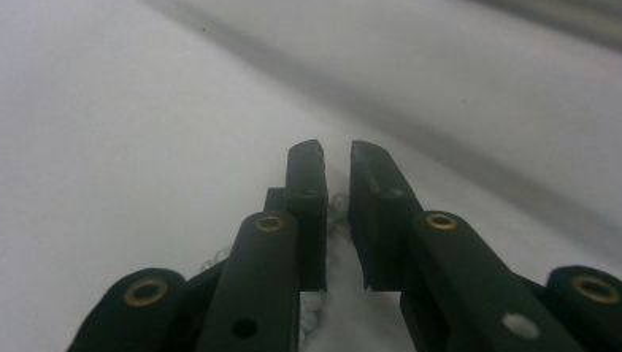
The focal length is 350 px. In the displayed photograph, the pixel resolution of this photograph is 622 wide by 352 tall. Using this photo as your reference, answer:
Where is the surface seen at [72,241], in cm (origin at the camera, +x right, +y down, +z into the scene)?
(-8.8, 2.4, 12.7)

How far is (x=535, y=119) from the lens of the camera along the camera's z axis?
4.58 inches

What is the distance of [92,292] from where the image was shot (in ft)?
0.387

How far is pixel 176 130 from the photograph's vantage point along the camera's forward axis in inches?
5.42

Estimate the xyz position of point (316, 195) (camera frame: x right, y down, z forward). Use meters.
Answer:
(0.001, 0.004, 0.079)

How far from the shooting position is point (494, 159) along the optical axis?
0.373ft

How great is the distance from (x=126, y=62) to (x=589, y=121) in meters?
0.185

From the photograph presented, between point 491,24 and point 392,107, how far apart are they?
0.053 metres

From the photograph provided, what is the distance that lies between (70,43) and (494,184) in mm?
198

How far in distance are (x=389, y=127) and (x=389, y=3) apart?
0.196ft

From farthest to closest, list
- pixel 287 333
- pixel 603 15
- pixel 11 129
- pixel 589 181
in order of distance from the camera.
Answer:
pixel 11 129 → pixel 603 15 → pixel 589 181 → pixel 287 333

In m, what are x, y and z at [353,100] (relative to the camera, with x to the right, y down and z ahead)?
(0.016, -0.028, 0.130)

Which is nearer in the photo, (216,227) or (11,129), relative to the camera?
(216,227)

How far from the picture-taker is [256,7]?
0.156m

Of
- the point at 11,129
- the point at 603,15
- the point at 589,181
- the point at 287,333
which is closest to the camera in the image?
the point at 287,333

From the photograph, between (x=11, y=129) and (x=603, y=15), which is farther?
(x=11, y=129)

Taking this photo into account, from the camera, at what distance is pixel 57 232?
129mm

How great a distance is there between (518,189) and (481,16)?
7.2 centimetres

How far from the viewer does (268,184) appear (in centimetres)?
12.3

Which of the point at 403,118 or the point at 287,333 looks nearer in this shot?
the point at 287,333

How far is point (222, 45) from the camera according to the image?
15.1cm

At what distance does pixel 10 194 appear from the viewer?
13.9 cm
